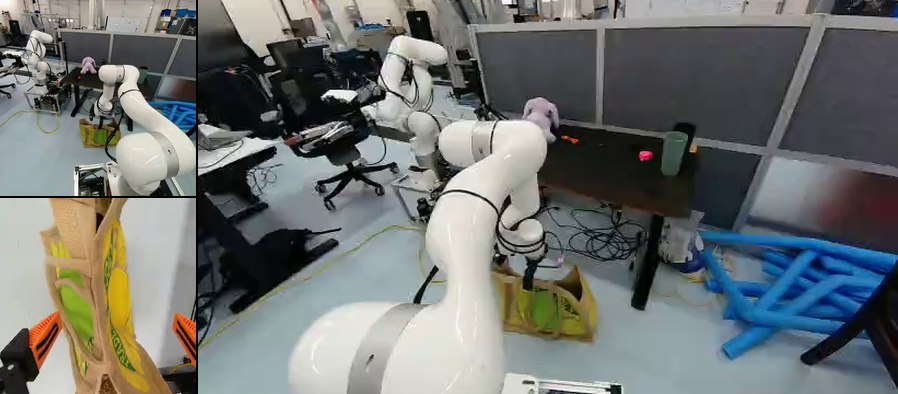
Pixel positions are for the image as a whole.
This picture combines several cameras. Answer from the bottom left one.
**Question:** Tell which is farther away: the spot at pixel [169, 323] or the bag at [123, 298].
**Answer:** the spot at pixel [169, 323]

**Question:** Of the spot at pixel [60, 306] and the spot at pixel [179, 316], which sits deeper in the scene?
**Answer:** the spot at pixel [60, 306]

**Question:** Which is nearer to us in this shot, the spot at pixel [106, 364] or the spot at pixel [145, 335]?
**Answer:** the spot at pixel [106, 364]

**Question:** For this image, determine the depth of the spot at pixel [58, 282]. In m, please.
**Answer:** 0.376 meters

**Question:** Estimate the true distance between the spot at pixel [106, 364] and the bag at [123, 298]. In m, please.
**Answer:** 0.217 meters

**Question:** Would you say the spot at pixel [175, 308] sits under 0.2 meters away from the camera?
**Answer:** no

